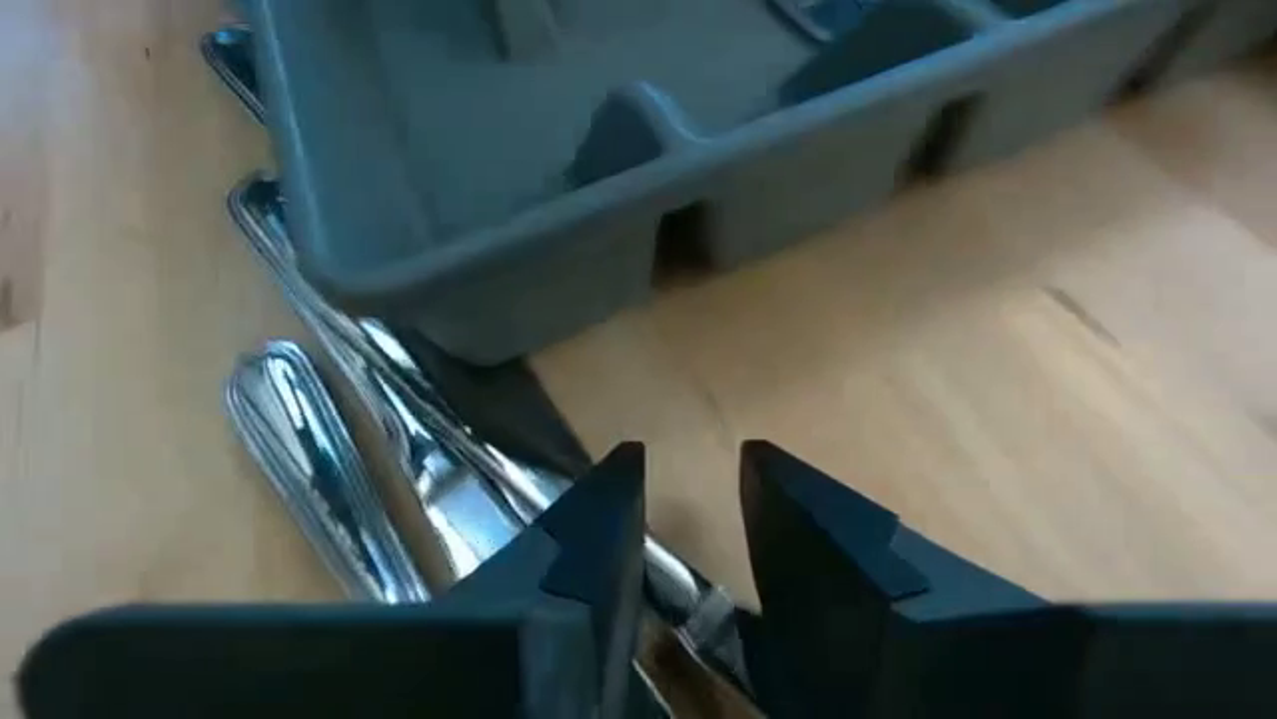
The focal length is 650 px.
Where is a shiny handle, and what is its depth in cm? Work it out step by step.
Pixel: (282, 408)
Edge pixels: (287, 504), (361, 464)
Apparent size = sqrt((361 - 287)**2 + (504 - 464)**2) = 84 px
Real size ~ 1.7 cm
Depth = focal length * real size / apparent size = 650 * 1.7 / 84 = 13.2 cm
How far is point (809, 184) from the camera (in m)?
0.12
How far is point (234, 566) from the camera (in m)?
0.12
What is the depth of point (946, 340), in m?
0.13
